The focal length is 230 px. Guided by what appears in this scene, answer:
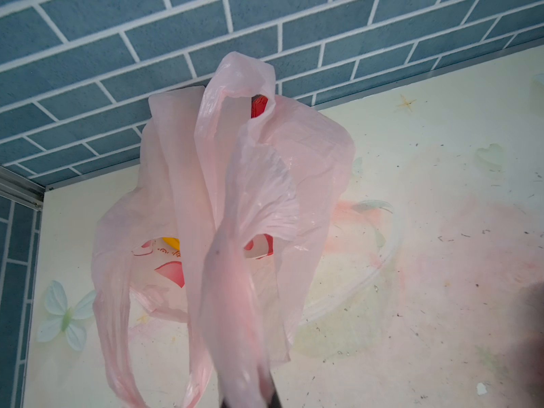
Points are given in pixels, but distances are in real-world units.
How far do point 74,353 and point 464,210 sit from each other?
0.58 metres

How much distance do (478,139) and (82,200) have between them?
651 mm

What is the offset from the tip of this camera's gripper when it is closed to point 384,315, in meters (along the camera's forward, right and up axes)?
(0.207, 0.151, -0.075)

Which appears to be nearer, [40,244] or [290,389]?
[290,389]

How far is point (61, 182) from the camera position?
0.41 m

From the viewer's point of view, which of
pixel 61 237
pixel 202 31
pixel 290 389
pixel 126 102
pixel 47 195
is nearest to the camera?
pixel 290 389

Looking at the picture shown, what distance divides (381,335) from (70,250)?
1.581 ft

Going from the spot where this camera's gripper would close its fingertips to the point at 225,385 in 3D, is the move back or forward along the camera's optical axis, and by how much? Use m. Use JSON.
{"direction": "back", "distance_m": 0.021}

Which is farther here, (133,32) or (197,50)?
(197,50)

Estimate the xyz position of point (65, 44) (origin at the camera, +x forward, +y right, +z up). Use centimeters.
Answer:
(25.4, -23.8, 17.1)

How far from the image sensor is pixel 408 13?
0.36 m

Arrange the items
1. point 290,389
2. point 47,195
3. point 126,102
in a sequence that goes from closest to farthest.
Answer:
point 290,389 < point 126,102 < point 47,195

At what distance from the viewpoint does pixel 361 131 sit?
1.311 feet

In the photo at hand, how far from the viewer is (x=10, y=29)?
228 millimetres

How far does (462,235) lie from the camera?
1.087ft

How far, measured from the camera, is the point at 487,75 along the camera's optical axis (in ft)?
1.42

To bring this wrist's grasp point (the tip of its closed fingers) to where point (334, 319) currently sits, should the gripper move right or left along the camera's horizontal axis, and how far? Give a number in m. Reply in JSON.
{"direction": "right", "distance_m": 0.089}

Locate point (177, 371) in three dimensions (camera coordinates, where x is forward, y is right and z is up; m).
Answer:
(0.275, -0.125, -0.207)

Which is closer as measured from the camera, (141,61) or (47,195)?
(141,61)

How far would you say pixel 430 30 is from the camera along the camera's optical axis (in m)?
0.39

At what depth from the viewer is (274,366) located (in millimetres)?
274

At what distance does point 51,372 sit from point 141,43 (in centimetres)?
43.4

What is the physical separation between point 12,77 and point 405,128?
0.55 meters

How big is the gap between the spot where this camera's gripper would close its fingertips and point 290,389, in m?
0.24

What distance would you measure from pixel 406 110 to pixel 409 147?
0.07 m

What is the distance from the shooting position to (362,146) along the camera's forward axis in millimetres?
391

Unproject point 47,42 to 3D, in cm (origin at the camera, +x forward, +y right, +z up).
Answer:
(24.7, -25.3, 17.0)
